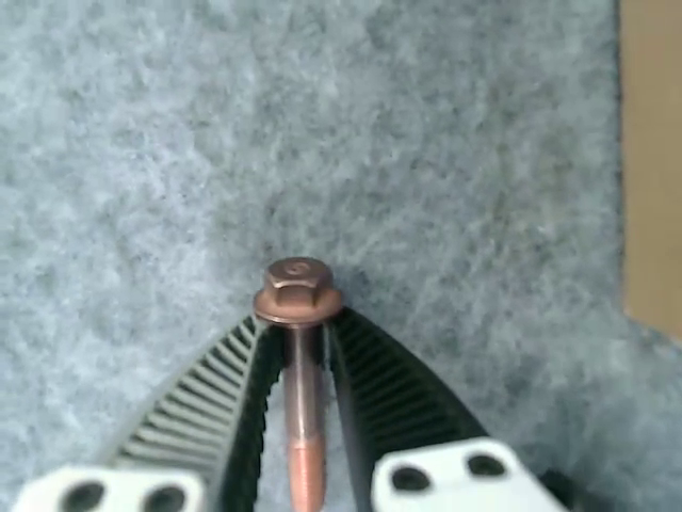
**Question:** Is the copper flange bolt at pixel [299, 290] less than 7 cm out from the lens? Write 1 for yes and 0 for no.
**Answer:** 0

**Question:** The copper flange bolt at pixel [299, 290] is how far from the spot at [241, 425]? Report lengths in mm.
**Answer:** About 34 mm, straight-line.

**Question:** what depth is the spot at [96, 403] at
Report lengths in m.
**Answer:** 0.136 m.

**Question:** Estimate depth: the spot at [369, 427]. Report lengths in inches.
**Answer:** About 3.4 in from the camera.

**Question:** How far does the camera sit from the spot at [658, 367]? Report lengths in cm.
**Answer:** 13.3 cm or so.

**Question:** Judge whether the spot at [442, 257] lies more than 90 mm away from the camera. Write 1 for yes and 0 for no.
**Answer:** 1

